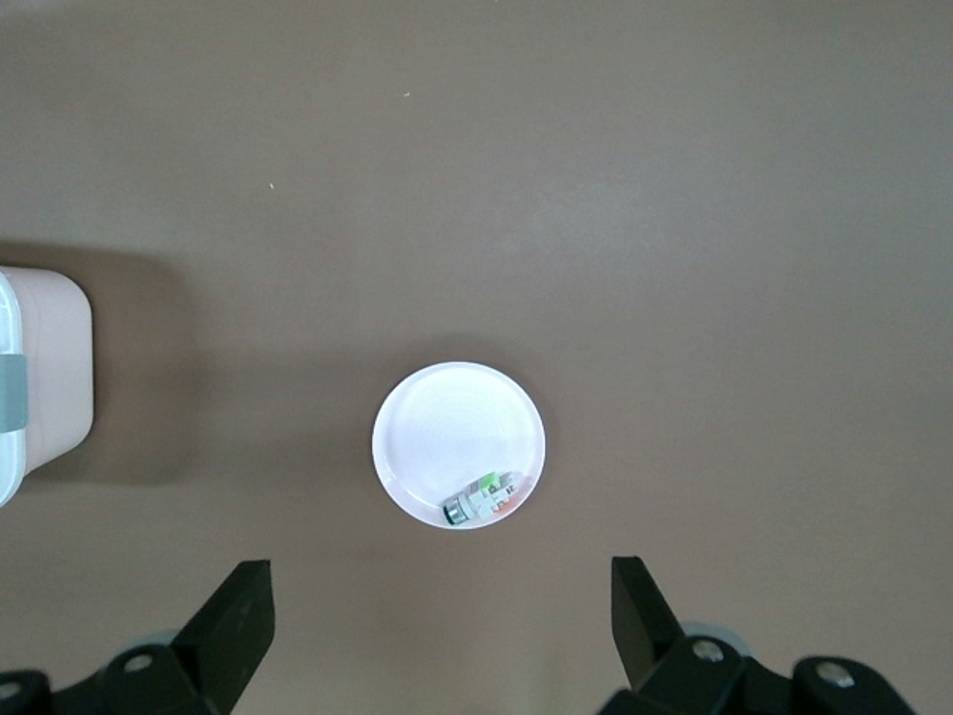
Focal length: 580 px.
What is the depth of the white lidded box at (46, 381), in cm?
56.2
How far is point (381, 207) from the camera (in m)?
0.597
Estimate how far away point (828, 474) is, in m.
0.631
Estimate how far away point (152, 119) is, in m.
0.587
